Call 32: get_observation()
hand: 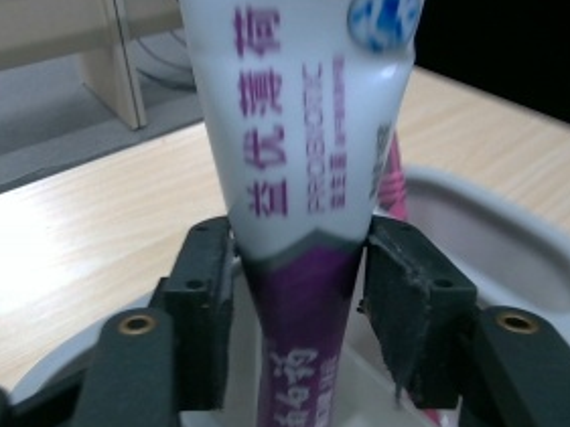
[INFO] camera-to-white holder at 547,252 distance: 13.5 cm
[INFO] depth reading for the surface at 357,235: 9.0 cm
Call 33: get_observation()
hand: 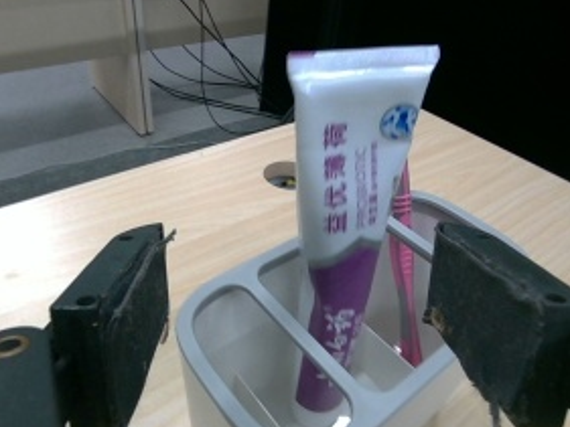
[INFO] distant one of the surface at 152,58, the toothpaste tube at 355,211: the surface at 152,58
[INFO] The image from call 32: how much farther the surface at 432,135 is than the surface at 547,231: 26.8 cm
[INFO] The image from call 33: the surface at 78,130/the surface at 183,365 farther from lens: the surface at 78,130
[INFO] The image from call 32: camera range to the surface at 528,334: 6.6 cm
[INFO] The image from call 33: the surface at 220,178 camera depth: 42.6 cm
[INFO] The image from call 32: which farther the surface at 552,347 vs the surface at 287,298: the surface at 287,298
